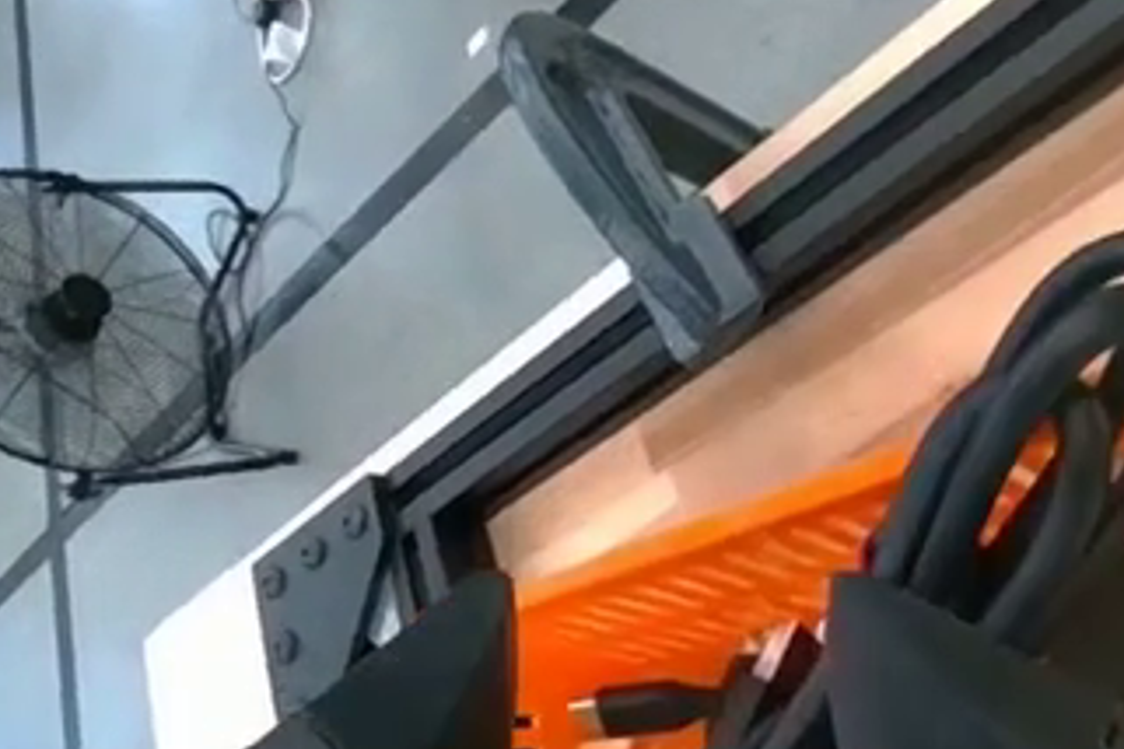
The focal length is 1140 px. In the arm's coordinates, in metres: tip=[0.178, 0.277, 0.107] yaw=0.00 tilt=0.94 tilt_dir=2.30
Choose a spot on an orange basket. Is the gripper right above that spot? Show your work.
Orange basket: at (642, 617)
Where the gripper would land: (1112, 698)
Offset right in the image ≈ -0.073 m
Offset up in the image ≈ 0.017 m
Image right, in the arm's axes = (cos(yaw), sin(yaw)) = (cos(0.00), sin(0.00)) = (1.000, 0.000)
Image up, in the arm's axes = (-sin(yaw), cos(yaw)) = (0.000, 1.000)
Move = offset right × image right + offset up × image up = -0.073 × (1.000, 0.000) + 0.017 × (0.000, 1.000) = (-0.073, 0.017) m
Goal = tip + move = (0.178, 0.277) + (-0.073, 0.017) = (0.105, 0.294) m
Distance to move = √((-0.073)² + 0.017²) = 0.075 m
Lined up (within 0.02 m)? 0.075 ≥ 0.02, so no
